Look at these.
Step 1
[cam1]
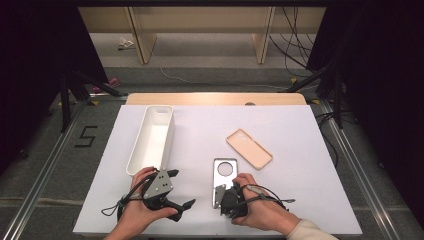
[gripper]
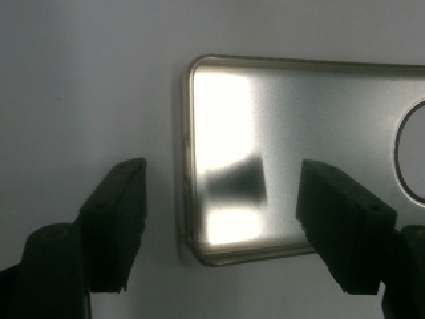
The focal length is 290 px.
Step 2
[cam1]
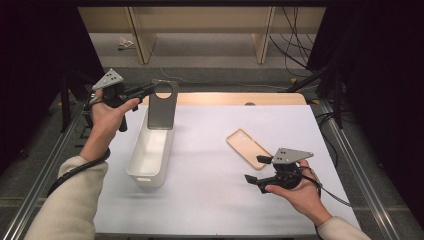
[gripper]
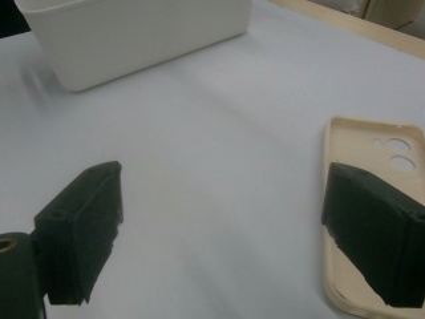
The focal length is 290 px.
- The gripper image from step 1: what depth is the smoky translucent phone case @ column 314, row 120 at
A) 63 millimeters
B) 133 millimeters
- B
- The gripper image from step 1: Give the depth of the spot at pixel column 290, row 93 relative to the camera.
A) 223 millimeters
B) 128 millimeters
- B
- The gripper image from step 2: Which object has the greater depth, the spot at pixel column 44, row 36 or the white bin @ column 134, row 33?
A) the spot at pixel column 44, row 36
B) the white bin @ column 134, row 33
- B
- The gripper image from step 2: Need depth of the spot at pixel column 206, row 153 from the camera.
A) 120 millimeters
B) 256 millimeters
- B
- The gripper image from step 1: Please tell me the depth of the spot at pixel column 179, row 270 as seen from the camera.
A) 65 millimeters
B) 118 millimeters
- B
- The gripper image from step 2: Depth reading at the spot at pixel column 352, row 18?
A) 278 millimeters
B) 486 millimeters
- B
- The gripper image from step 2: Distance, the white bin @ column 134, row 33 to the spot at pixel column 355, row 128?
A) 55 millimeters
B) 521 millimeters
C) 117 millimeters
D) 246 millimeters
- D
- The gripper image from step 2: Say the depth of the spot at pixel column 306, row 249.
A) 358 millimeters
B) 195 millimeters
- B
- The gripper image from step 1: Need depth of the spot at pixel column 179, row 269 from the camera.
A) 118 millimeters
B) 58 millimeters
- A
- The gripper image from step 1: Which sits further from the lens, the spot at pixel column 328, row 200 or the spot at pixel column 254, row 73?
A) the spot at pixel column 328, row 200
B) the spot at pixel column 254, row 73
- B
